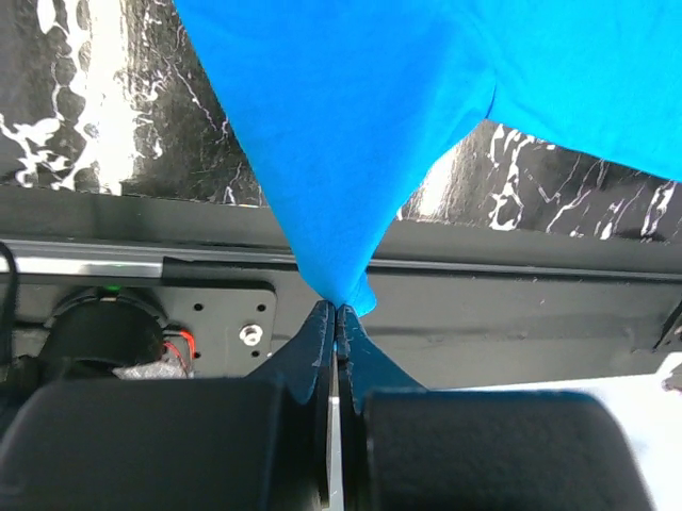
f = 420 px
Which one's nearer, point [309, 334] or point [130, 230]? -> point [309, 334]
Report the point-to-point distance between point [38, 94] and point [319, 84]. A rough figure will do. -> approx. 13 cm
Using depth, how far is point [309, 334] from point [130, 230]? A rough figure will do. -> approx. 19 cm
